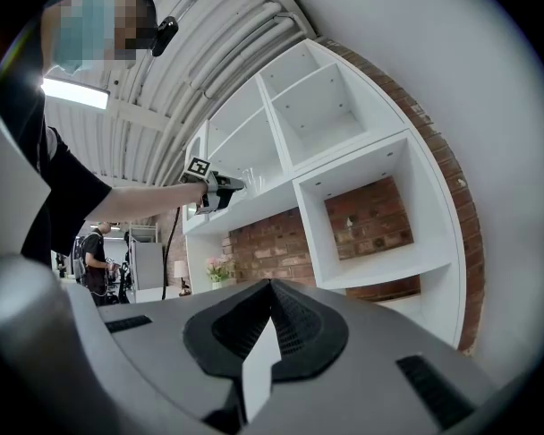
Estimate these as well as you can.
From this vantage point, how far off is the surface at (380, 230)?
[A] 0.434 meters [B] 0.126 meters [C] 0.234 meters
A
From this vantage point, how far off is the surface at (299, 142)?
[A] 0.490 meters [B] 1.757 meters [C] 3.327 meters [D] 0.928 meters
A
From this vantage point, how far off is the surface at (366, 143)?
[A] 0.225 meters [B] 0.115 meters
A
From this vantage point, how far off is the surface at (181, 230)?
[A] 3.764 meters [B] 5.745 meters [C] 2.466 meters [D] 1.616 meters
D
